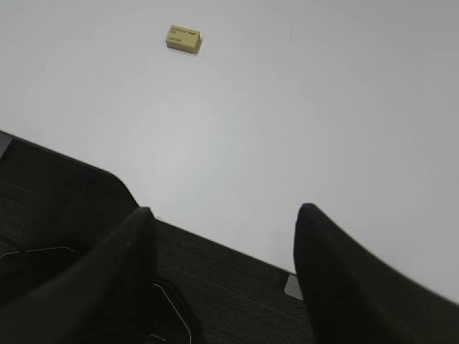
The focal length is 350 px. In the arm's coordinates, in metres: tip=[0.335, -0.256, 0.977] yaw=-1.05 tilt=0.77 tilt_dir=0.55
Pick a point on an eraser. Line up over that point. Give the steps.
Eraser: pixel (182, 39)
Where the gripper would land: (232, 278)
Offset right in the image: about -0.046 m
Offset up in the image: about 0.221 m
Image right, in the arm's axes = (cos(yaw), sin(yaw)) = (cos(-1.05), sin(-1.05)) = (0.498, -0.867)
Image up, in the arm's axes = (-sin(yaw), cos(yaw)) = (0.867, 0.498)
Move = offset right * image right + offset up * image up = -0.046 * (0.498, -0.867) + 0.221 * (0.867, 0.498) = (0.169, 0.150) m
New position = tip + move = (0.335, -0.256) + (0.169, 0.150) = (0.504, -0.106) m
Length of the move = sqrt(0.169^2 + 0.150^2) = 0.226 m
Already lined up (within 0.02 m)? 0.226 >= 0.02, so no
